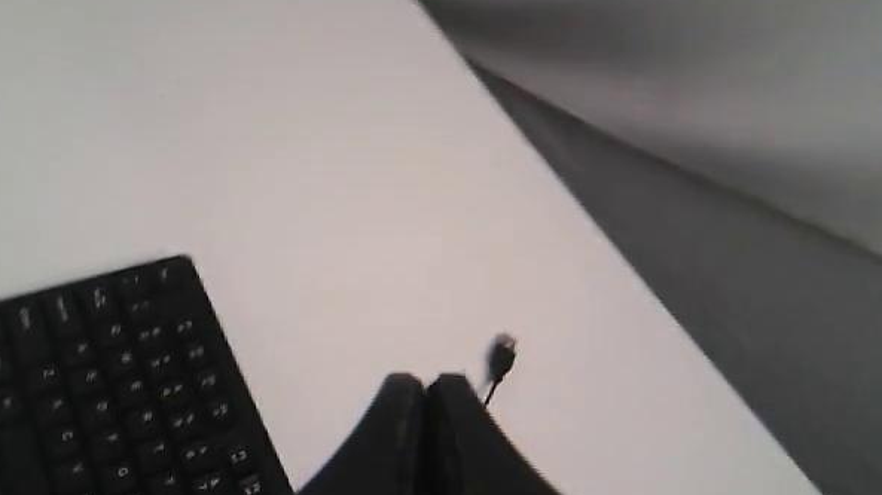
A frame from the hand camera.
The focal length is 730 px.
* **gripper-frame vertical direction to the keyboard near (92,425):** down
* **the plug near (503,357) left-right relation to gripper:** right
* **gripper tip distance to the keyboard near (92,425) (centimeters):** 32.1
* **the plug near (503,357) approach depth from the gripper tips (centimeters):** 35.7
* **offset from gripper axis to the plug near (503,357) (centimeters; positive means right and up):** [6.4, -17.0]
